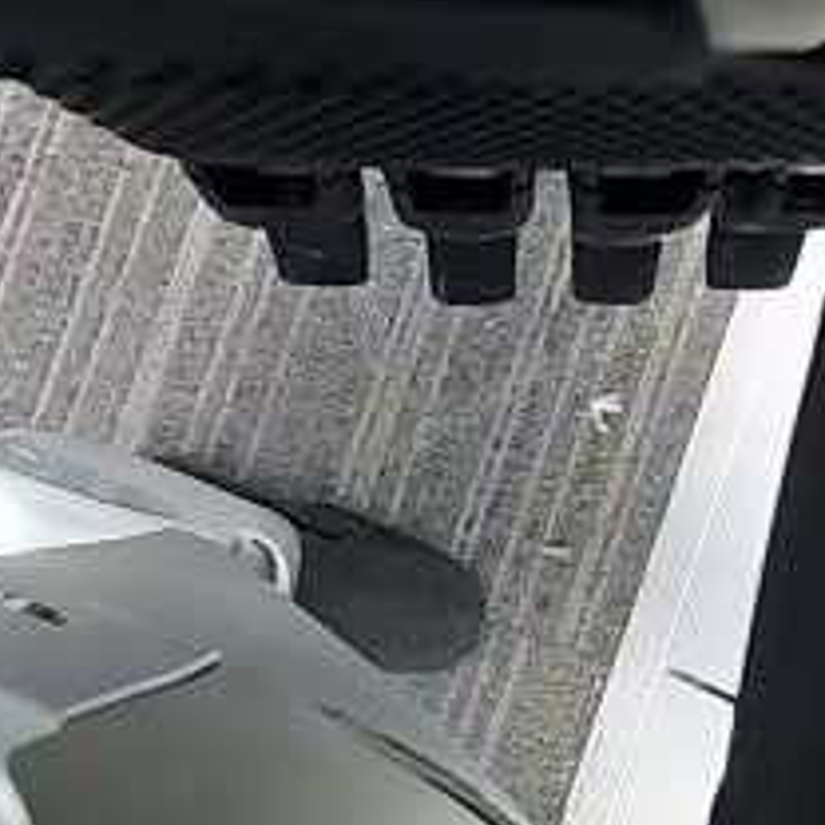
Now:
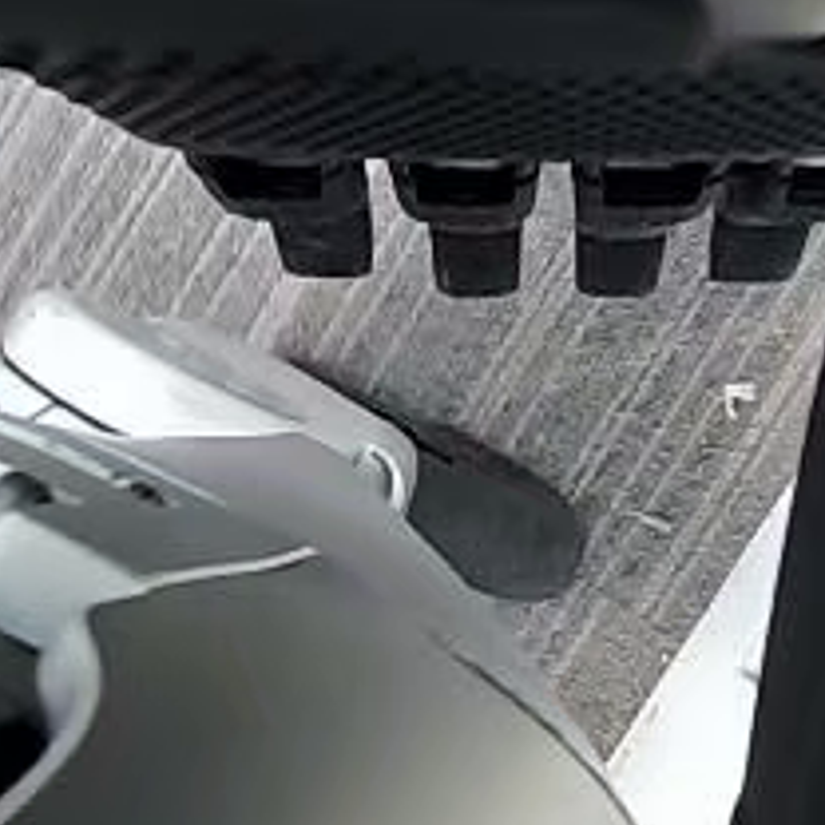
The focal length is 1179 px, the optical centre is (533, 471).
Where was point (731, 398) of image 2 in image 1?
[600, 413]
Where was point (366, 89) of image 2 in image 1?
on the gripper
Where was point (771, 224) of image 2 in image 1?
on the gripper
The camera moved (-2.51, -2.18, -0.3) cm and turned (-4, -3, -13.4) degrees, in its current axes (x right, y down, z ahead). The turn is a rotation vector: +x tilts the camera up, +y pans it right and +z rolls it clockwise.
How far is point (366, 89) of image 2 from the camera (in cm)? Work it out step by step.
Match in image 1: it moves with the camera, so can't triangulate
Depth by eye ≈ 7.0 cm
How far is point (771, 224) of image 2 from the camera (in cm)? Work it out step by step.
Match in image 1: it moves with the camera, so can't triangulate
Depth by eye ≈ 11.7 cm
